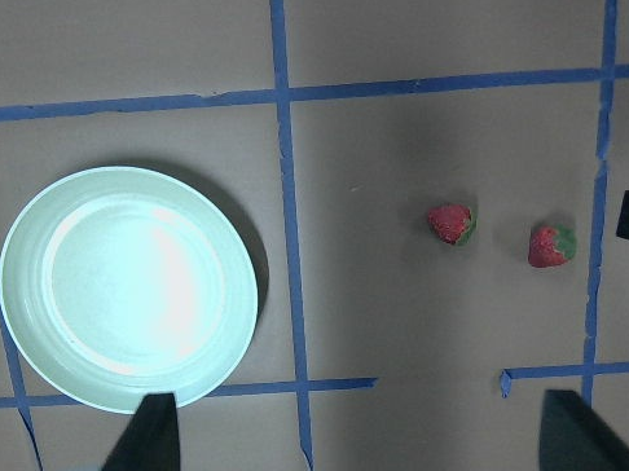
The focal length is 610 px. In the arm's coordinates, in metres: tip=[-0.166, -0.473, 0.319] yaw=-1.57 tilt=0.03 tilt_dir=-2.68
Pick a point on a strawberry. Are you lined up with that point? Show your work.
Strawberry: pixel (452, 221)
Where the gripper would land: (333, 216)
Gap right in the picture ≈ 0.087 m
Gap up in the picture ≈ -0.002 m
Picture right, in the arm's axes = (cos(yaw), sin(yaw)) = (cos(-1.57), sin(-1.57)) = (0.001, -1.000)
Picture up, in the arm's axes = (-sin(yaw), cos(yaw)) = (1.000, 0.001)
Move = gap right × picture right + gap up × picture up = 0.087 × (0.001, -1.000) + (-0.002) × (1.000, 0.001) = (-0.002, -0.087) m
Goal = tip + move = (-0.166, -0.473) + (-0.002, -0.087) = (-0.168, -0.560) m
Length of the move = √((-0.002)² + (-0.087)²) = 0.087 m
Lined up (within 0.02 m)? 0.087 ≥ 0.02, so no
